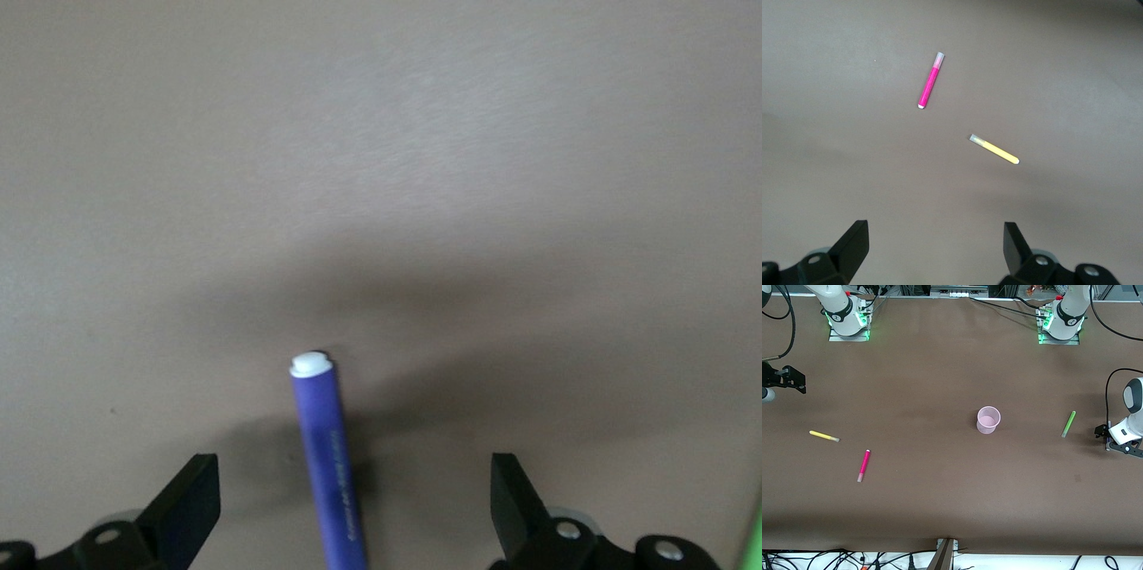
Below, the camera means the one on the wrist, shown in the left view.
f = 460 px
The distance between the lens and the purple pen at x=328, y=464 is 6.5 inches.
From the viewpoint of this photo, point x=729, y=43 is 5.5 inches away.
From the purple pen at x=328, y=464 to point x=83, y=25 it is 6.6 inches.
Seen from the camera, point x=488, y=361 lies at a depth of 6.5 inches.
